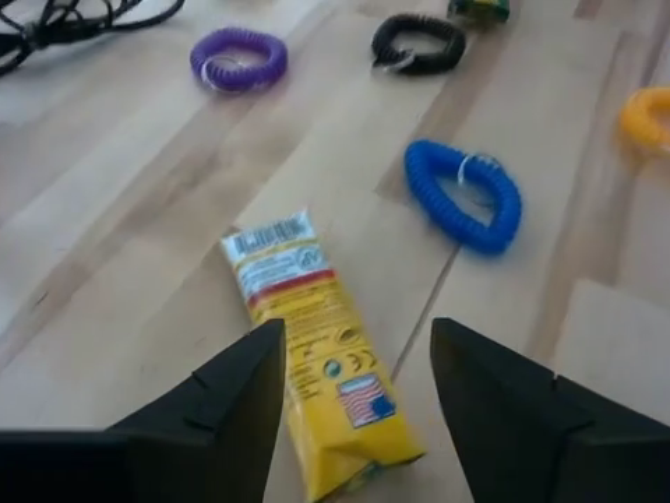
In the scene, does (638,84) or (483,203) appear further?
(638,84)

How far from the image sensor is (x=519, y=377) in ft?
0.245

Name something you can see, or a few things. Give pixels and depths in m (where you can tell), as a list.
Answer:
- yellow packet [316, 355]: 0.135 m
- blue coil ring [464, 194]
- black ring [419, 41]
- purple ring [239, 59]

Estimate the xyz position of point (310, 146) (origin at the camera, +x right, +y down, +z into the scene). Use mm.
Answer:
(-12, -49, 212)

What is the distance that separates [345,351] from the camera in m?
0.137

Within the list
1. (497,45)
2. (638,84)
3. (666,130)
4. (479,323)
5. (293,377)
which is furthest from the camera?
(497,45)

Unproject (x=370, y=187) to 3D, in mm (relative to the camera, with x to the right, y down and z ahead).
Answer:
(15, -27, 197)

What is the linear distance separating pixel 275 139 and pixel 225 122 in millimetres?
29

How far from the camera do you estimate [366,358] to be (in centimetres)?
13.7

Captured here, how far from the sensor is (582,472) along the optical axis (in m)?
0.056

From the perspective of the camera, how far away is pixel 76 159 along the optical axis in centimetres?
20.8

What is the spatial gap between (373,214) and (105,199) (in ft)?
0.384

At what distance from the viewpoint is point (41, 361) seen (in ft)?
0.499

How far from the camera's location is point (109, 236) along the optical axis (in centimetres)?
18.3

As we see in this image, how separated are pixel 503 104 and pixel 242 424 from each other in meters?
0.215

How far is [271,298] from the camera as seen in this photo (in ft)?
0.479

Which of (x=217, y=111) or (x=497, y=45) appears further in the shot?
(x=497, y=45)

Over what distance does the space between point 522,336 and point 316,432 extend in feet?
0.265
